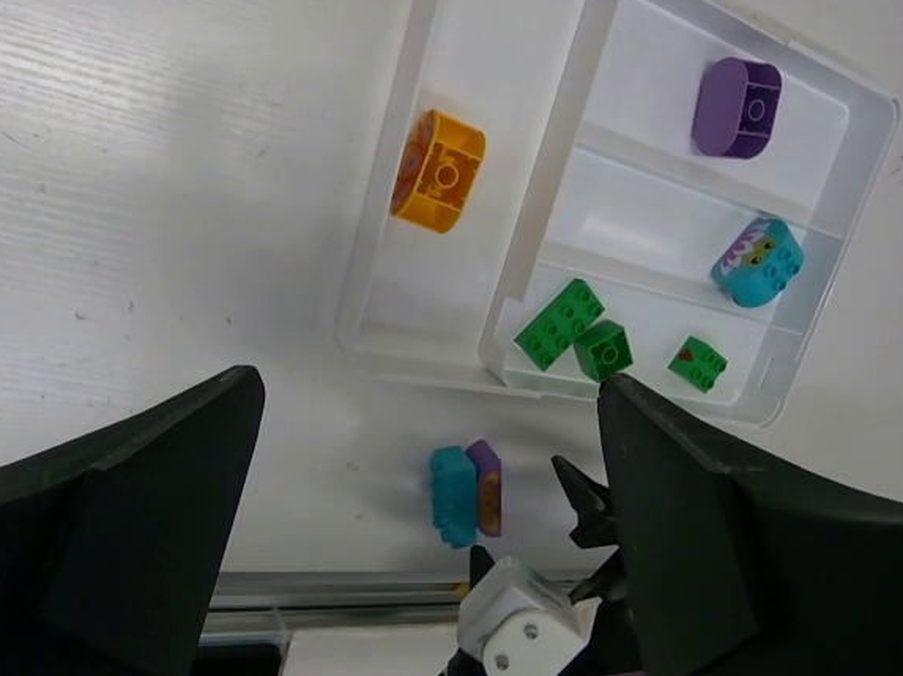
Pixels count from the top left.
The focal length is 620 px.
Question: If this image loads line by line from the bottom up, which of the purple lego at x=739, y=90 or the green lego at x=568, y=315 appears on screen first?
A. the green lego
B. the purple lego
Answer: A.

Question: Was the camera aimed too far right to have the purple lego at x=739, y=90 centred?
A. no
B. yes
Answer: A.

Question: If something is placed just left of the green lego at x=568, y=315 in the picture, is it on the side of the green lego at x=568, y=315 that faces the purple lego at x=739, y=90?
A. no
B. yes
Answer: A.

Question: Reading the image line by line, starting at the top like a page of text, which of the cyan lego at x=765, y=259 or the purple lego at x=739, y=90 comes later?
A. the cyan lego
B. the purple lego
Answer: A.

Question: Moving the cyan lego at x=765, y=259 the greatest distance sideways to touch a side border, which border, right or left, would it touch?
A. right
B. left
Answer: B.

